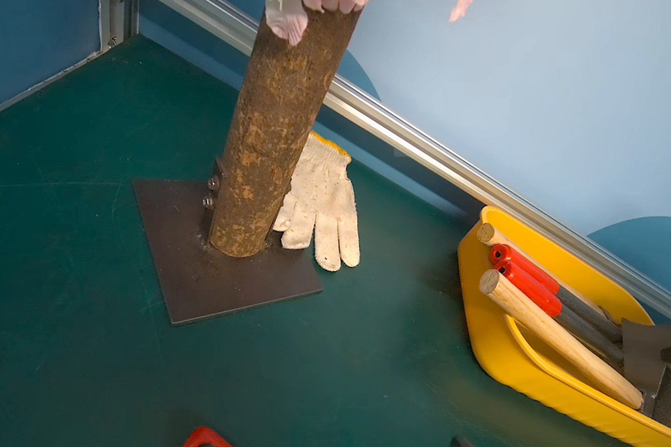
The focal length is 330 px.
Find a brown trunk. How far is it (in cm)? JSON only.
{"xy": [291, 73], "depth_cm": 18.7}
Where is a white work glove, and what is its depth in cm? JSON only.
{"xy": [320, 199], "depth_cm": 39.2}
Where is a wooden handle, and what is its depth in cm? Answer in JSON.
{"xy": [498, 288], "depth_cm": 28.5}
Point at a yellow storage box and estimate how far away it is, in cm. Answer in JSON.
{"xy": [511, 352], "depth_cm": 31.7}
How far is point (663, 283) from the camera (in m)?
0.580
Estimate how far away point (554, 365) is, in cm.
36.1
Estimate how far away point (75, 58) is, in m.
0.392
